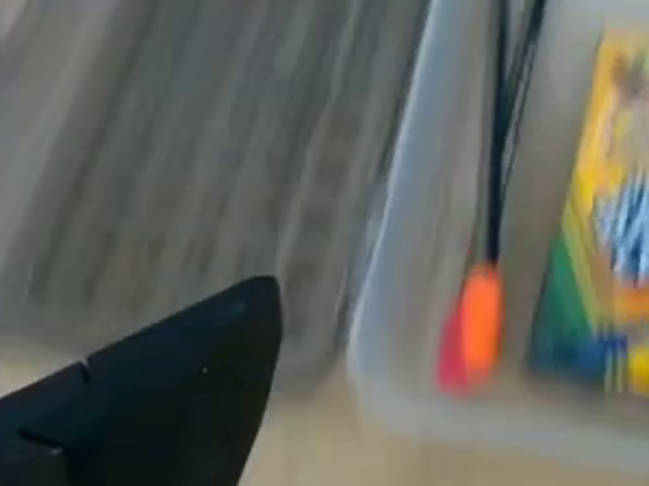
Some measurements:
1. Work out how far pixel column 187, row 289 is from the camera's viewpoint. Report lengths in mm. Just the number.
221
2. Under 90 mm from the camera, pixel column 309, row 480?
no
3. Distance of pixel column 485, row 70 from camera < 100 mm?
no
